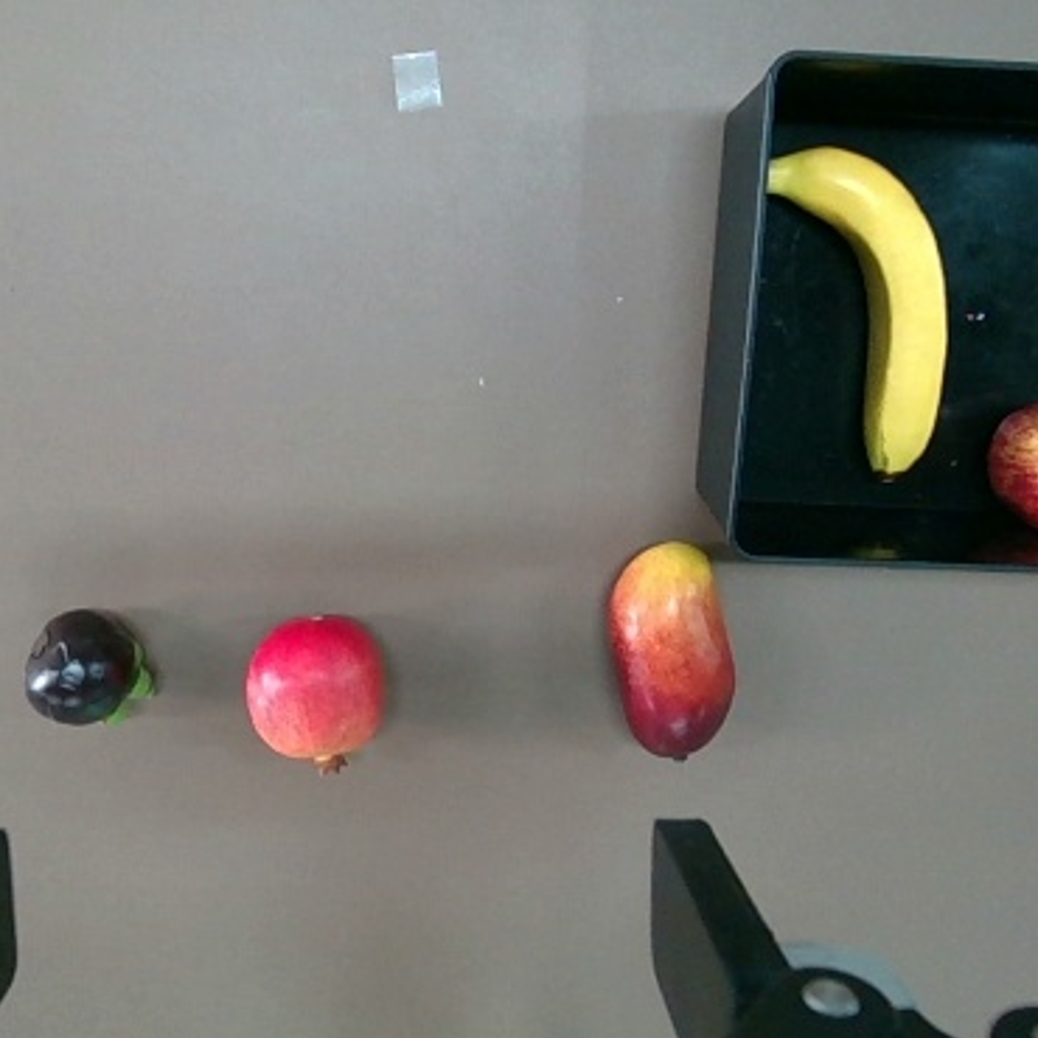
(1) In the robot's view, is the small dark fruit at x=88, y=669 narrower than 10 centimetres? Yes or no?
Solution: Yes
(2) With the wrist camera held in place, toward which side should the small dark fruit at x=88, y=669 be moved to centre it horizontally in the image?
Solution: Right
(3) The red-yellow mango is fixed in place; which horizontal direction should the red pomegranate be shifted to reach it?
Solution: Right
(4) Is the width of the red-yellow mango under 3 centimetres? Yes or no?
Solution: No
